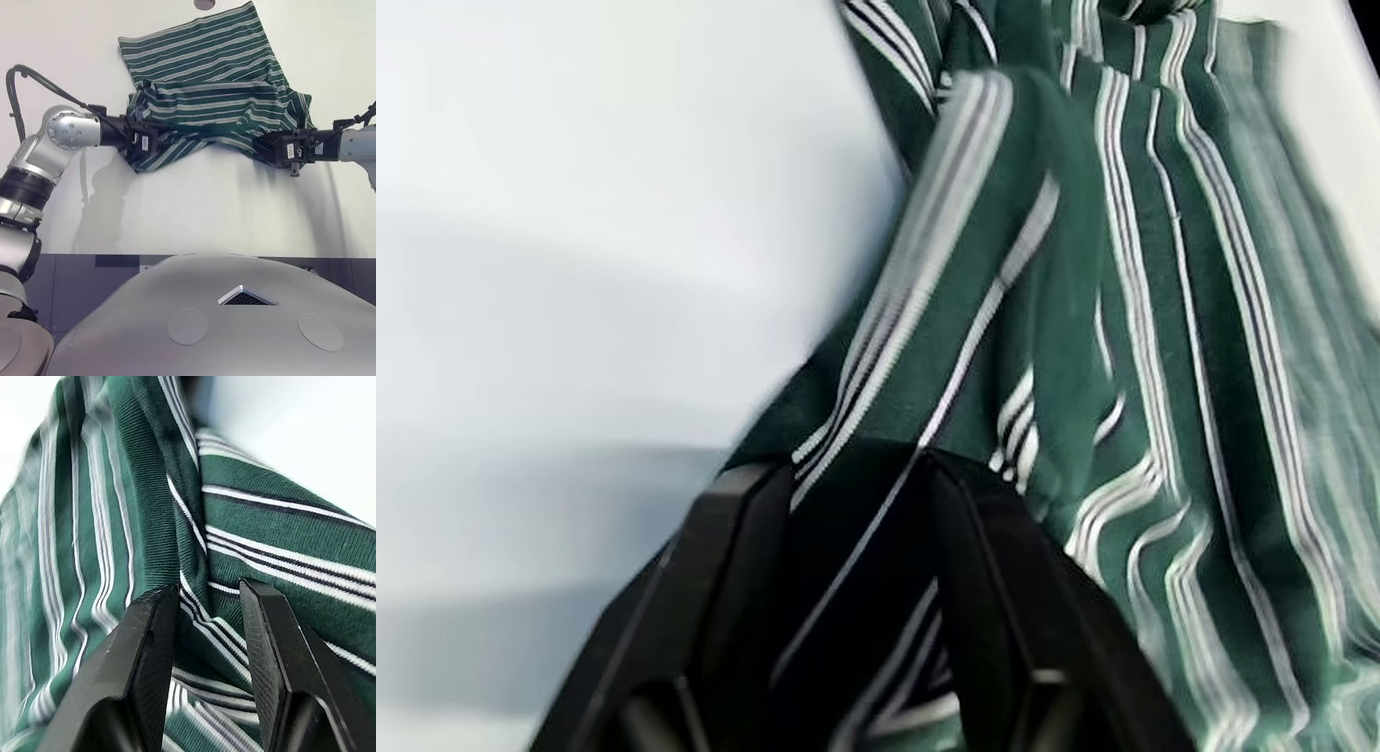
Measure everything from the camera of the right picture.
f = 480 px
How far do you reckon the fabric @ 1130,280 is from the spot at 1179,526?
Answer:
around 76 millimeters
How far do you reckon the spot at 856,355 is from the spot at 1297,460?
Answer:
around 165 millimeters
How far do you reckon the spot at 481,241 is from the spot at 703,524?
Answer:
around 71 millimeters
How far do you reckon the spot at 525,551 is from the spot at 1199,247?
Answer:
around 209 millimeters
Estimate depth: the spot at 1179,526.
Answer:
around 138 millimeters
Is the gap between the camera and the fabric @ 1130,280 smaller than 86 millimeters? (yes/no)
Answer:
no
